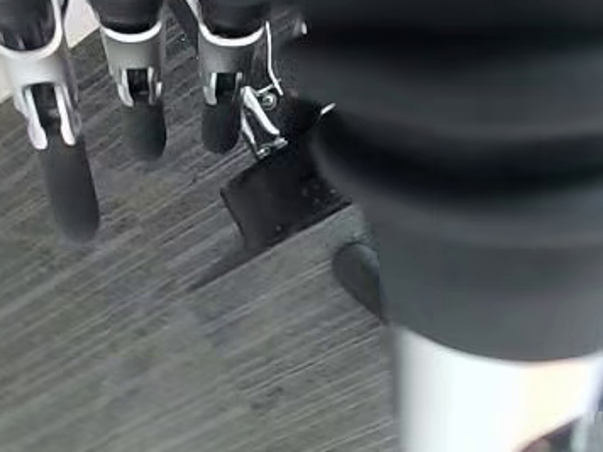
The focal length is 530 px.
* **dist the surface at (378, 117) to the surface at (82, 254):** 75.4 centimetres
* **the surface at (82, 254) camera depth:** 73.9 centimetres
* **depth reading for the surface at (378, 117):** 6.5 centimetres
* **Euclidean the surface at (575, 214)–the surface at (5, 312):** 86.2 centimetres
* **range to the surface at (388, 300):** 8.6 centimetres
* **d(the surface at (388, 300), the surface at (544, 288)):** 2.3 centimetres
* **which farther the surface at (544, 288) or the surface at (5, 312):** the surface at (5, 312)
